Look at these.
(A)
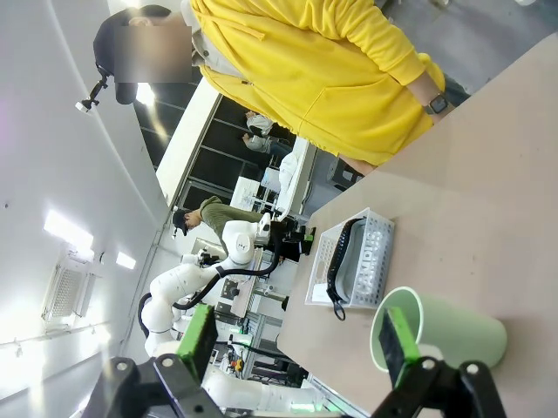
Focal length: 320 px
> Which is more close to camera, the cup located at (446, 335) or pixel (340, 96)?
The cup located at (446, 335).
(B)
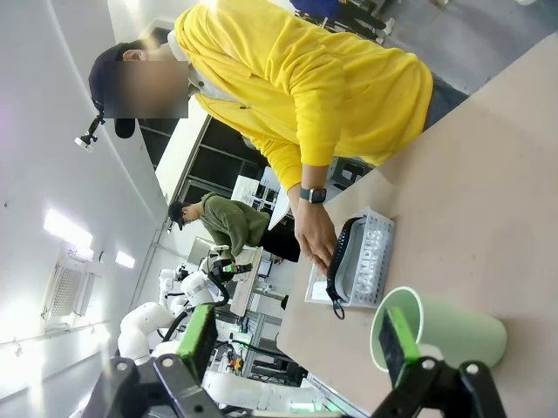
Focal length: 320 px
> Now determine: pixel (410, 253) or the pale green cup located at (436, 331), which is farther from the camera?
Pixel (410, 253).
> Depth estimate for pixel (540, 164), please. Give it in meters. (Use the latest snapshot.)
0.302 meters.
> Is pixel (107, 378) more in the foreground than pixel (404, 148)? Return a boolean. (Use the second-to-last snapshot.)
True
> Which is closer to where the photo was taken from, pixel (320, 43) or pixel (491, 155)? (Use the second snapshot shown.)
Pixel (491, 155).
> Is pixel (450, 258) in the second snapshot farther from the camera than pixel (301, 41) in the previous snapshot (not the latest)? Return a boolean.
False
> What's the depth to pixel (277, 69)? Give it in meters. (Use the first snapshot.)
0.660 meters.
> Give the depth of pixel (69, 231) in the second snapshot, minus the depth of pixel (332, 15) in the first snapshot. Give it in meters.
2.856 meters.
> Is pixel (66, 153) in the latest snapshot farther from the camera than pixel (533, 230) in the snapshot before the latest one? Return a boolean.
True
